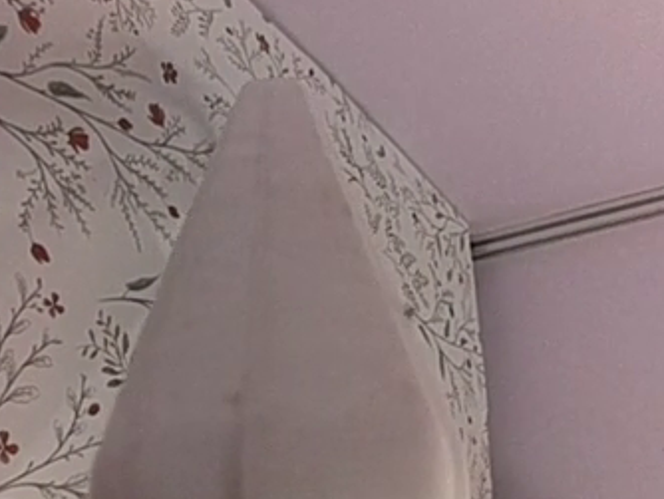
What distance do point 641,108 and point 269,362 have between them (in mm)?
773

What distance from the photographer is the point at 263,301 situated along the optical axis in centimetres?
7.1

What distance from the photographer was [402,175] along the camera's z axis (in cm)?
77.7

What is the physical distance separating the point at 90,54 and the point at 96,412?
207 mm

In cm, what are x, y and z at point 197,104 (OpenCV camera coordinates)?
(-9.2, -10.1, 45.8)

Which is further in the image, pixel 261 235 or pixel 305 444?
pixel 261 235

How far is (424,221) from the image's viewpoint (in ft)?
2.652

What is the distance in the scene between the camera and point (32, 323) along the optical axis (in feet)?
0.977

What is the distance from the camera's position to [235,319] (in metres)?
0.068

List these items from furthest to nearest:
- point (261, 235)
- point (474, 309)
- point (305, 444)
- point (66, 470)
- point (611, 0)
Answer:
point (474, 309) → point (611, 0) → point (66, 470) → point (261, 235) → point (305, 444)

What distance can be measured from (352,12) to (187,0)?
0.566 feet

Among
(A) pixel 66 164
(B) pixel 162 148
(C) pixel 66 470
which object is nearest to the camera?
(C) pixel 66 470

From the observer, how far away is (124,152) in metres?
0.382

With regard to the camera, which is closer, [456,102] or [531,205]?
[456,102]

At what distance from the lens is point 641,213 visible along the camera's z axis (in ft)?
2.947

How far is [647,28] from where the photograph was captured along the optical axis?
60.3 centimetres

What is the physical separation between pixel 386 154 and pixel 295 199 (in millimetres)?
659

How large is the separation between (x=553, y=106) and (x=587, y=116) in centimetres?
5.0

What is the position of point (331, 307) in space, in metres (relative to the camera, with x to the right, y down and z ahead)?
(0.000, 0.006, 0.071)

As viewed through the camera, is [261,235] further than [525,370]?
No

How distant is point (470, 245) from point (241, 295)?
2.965ft

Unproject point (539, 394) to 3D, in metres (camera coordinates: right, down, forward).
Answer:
(0.287, 0.196, 0.889)

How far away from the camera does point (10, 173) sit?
0.306m
